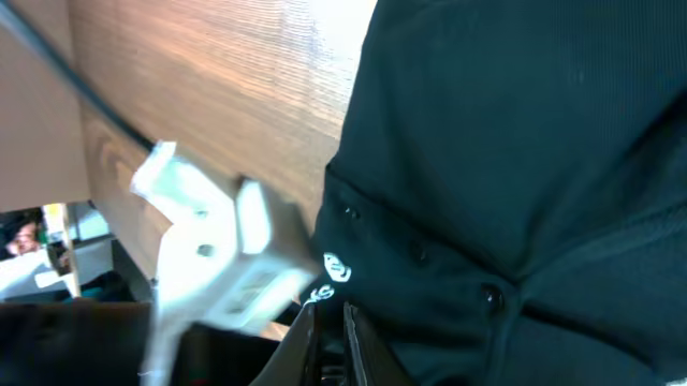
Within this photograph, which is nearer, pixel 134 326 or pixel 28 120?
pixel 134 326

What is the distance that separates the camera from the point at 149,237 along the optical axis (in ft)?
1.877

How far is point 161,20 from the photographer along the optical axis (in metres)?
0.403

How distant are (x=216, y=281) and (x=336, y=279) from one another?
13.7 cm

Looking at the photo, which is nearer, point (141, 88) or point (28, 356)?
point (28, 356)

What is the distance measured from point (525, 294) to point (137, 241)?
2.103 feet

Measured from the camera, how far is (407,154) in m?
0.196

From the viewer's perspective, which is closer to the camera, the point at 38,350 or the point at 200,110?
the point at 38,350

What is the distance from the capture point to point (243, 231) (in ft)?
0.369

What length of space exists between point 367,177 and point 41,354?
0.548ft

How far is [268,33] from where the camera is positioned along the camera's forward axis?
285mm

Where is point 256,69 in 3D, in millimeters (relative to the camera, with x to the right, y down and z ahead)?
(-74, -108, 304)

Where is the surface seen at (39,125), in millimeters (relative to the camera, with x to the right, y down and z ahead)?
(-605, -133, 692)

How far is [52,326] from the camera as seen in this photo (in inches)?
5.13

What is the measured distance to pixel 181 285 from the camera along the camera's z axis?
0.368 feet

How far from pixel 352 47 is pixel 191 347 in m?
0.197

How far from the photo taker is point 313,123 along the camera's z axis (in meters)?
0.271
